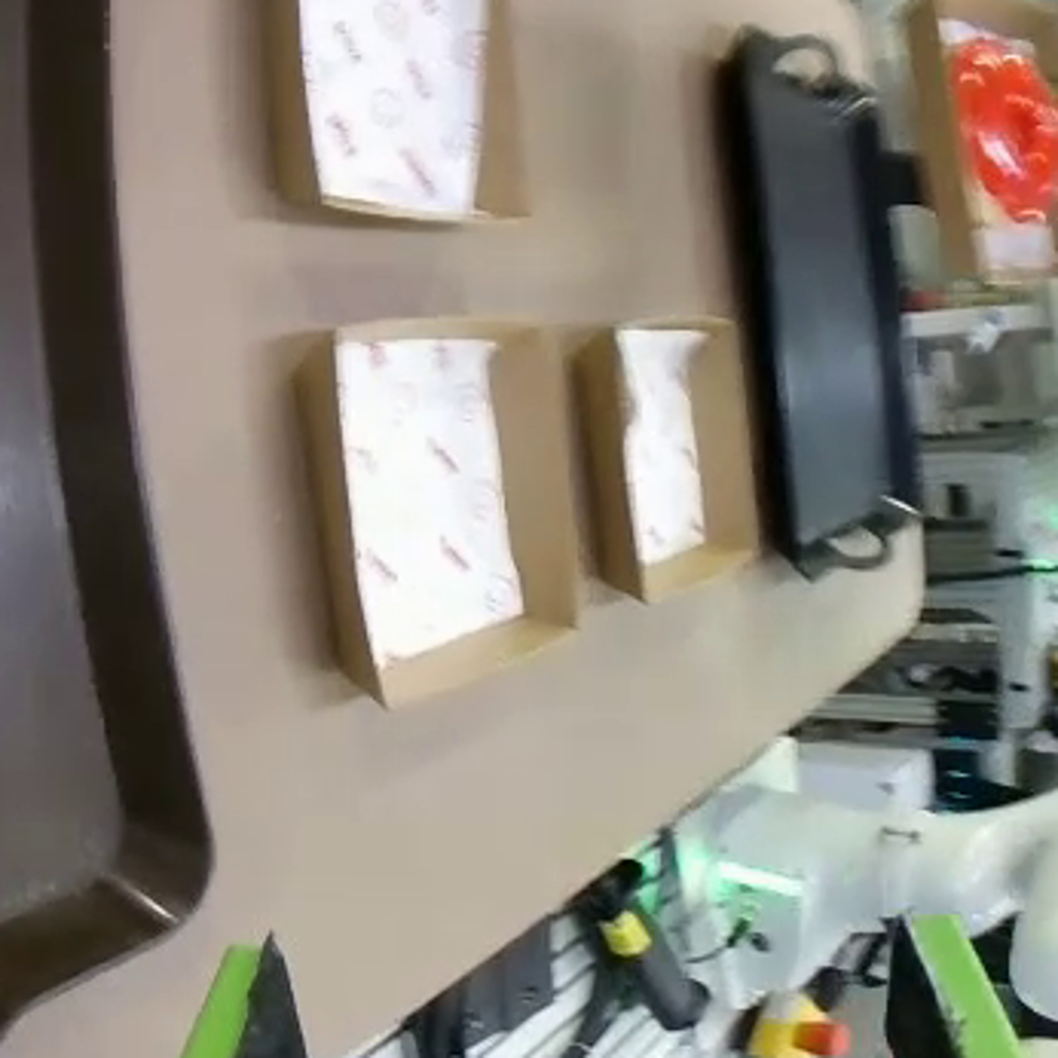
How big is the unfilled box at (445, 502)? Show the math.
Physical size: about 15.3 cm
Edges: (423, 323), (468, 681)
Apparent size = sqrt((468 - 423)^2 + (681 - 323)^2) = 361 px
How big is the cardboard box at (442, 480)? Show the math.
Physical size: about 15.3 cm
Edges: (423, 323), (468, 681)
Apparent size = sqrt((468 - 423)^2 + (681 - 323)^2) = 361 px
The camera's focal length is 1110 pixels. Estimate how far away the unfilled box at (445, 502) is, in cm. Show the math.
Distance = focal length * physical size / apparent size = 1110 * 15.3 / 361 = 47.0 cm
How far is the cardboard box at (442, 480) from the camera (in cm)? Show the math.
Distance = focal length * physical size / apparent size = 1110 * 15.3 / 361 = 47.0 cm
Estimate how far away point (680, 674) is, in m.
0.673
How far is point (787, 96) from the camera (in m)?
0.785
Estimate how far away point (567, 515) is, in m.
0.517
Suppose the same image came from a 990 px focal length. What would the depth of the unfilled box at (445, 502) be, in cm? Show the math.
Distance = focal length * physical size / apparent size = 990 * 15.3 / 361 = 42.0 cm
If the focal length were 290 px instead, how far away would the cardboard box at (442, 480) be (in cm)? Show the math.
Distance = focal length * physical size / apparent size = 290 * 15.3 / 361 = 12.3 cm
